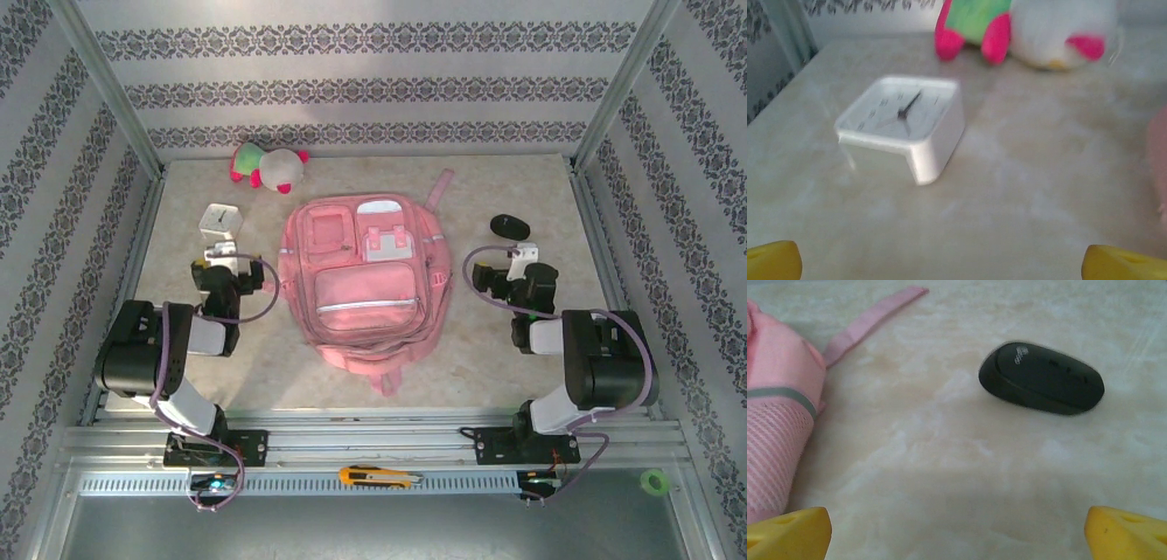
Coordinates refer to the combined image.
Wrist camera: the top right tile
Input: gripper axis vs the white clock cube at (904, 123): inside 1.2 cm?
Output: No
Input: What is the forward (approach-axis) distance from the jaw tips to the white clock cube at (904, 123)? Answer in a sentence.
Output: Depth-wise, along the approach, the white clock cube at (904, 123) lies in front of the fingers by 14.0 cm.
